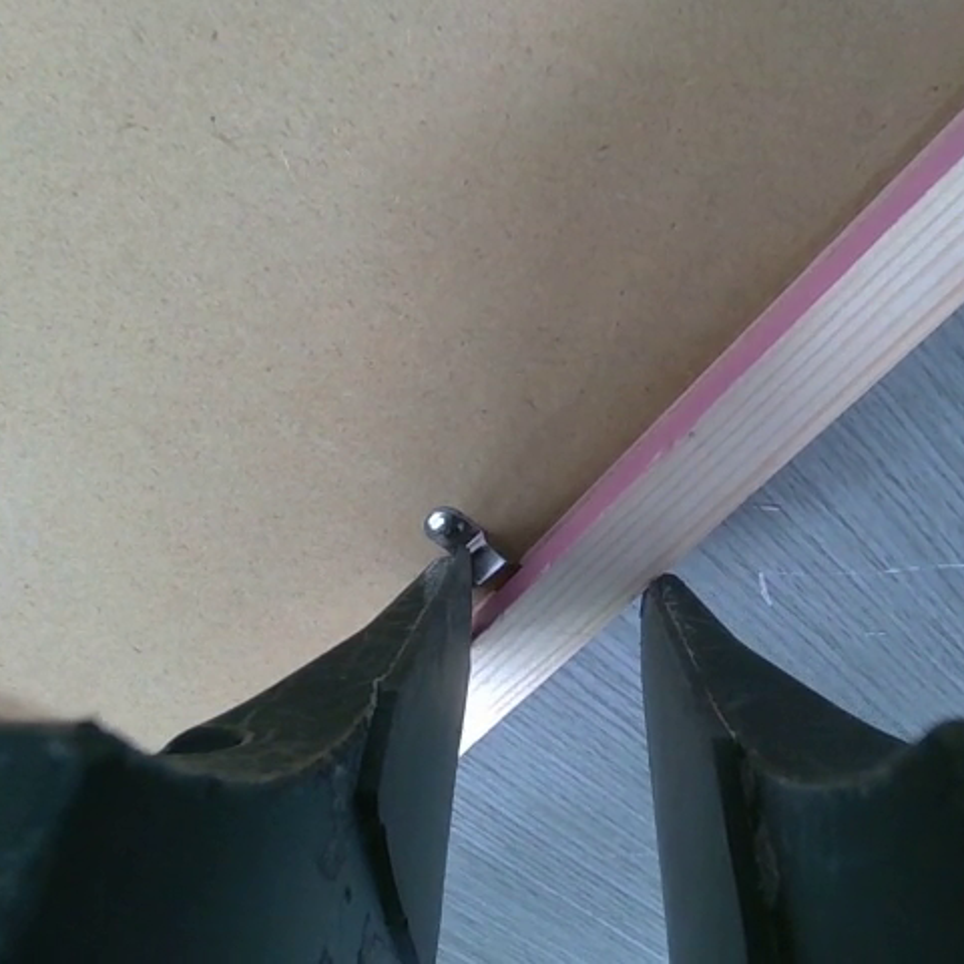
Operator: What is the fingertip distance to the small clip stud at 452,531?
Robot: About 2.0 cm from the small clip stud at 452,531.
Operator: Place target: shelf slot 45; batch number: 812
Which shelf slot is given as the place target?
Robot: Slot 45
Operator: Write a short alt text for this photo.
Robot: Robot gripper at the edge of a brown board
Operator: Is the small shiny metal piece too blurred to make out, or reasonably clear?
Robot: Reasonably clear
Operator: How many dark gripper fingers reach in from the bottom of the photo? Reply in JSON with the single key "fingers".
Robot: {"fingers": 2}
